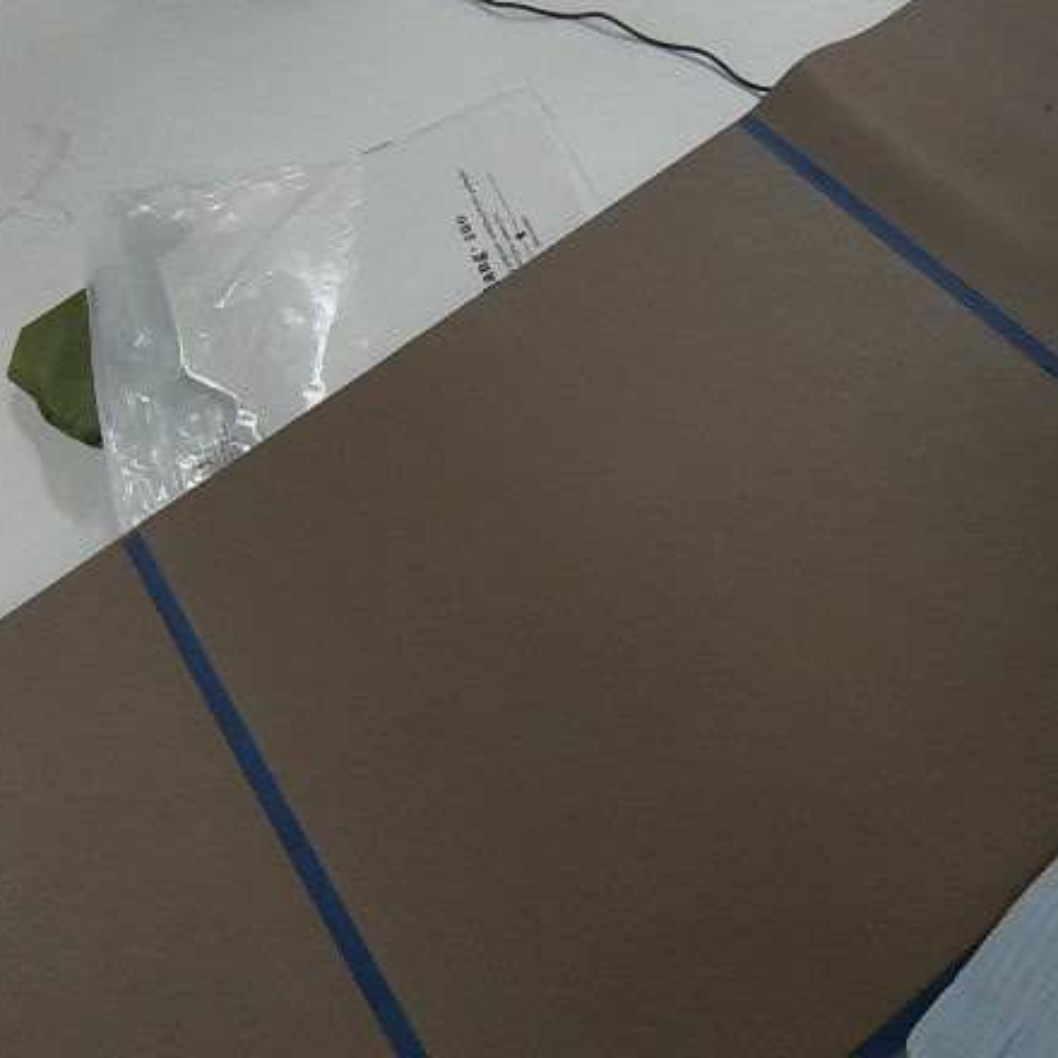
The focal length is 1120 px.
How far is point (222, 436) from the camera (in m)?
0.67
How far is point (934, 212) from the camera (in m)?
0.58
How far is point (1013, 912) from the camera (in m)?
0.41
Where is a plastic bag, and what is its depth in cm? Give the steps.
Pixel: (220, 277)
Opposite edges: (95, 356), (327, 338)
Size in pixels = sqrt((327 - 95)^2 + (356 - 338)^2) = 233 px
Physical size ≈ 14.2 cm
Distance = focal length * physical size / size in pixels = 1120 * 14.2 / 233 = 68.3 cm
